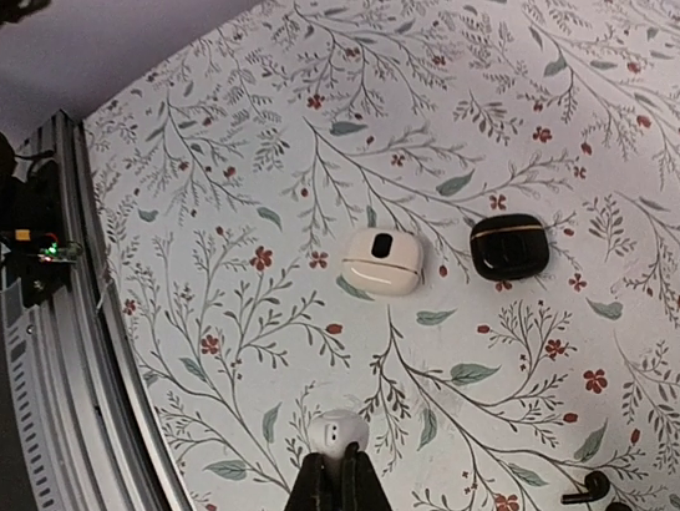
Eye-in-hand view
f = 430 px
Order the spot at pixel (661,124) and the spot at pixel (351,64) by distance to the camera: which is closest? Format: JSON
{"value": "spot at pixel (661,124)"}
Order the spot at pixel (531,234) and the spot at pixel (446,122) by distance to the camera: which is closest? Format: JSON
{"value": "spot at pixel (531,234)"}
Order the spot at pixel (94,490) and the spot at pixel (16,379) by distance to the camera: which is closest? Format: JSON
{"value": "spot at pixel (94,490)"}
